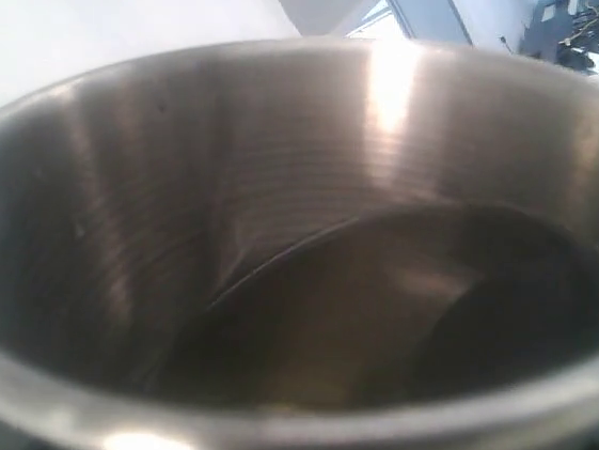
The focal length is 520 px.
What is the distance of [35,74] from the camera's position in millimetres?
362

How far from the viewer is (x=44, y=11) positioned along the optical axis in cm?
37.9

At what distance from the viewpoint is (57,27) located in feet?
1.258

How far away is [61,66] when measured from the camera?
37.8 cm

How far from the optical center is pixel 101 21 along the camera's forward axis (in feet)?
1.359

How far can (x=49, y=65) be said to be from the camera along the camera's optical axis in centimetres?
37.1

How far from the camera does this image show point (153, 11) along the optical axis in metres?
0.456

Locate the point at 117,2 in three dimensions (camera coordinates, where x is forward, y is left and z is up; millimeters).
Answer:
(431, 149, 183)

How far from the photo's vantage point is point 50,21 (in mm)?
381

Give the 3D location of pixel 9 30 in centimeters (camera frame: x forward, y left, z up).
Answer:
(35.6, 19.6, 13.1)

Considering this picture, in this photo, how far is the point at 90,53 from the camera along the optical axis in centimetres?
39.8

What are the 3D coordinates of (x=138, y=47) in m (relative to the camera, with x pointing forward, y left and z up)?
(0.433, 0.133, 0.146)
